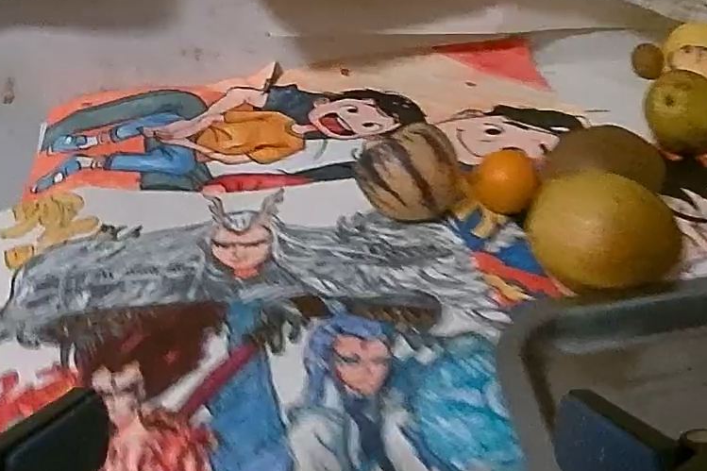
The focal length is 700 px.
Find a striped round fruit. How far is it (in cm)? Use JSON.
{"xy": [406, 173], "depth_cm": 33.7}
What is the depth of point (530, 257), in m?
0.33
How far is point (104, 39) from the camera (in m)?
0.49
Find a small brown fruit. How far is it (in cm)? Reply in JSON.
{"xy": [605, 147], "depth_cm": 32.7}
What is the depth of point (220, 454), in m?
0.23
